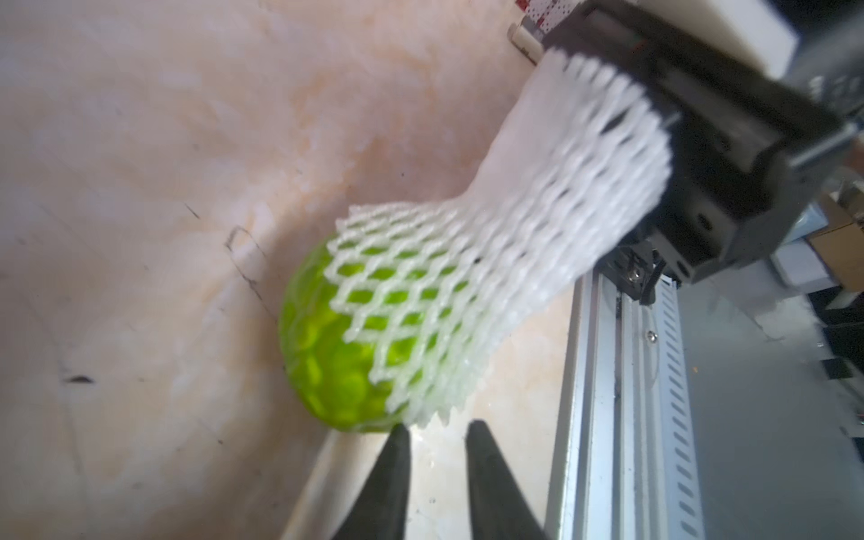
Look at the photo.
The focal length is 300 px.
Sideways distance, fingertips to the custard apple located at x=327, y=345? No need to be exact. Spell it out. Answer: Left by three centimetres
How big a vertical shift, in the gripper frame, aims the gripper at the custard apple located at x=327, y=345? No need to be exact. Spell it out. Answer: Up by three centimetres
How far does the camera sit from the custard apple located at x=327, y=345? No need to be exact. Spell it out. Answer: Nine centimetres
